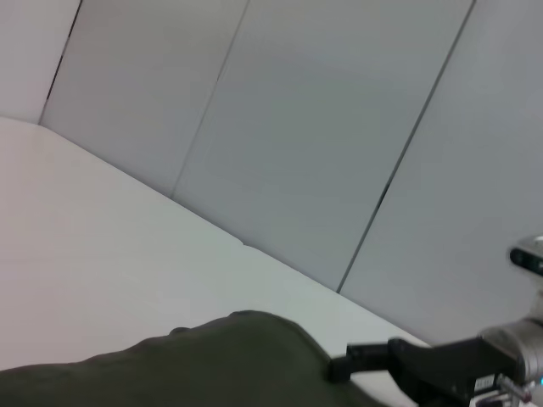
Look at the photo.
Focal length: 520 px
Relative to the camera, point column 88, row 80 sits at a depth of 42.5 inches.
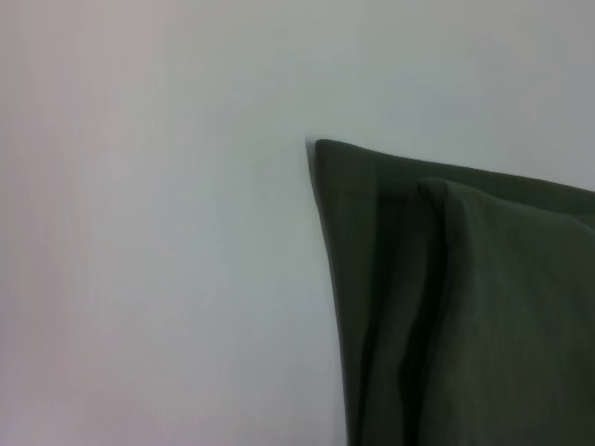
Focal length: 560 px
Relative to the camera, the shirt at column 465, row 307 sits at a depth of 8.8 inches.
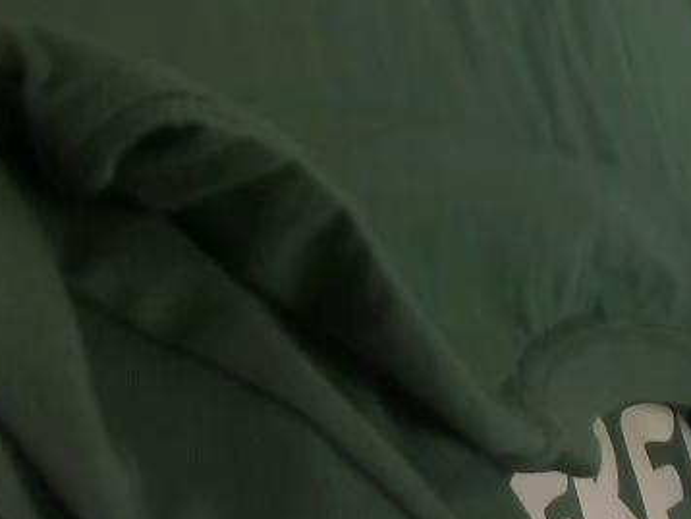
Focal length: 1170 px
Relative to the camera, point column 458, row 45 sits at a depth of 13.6 inches.
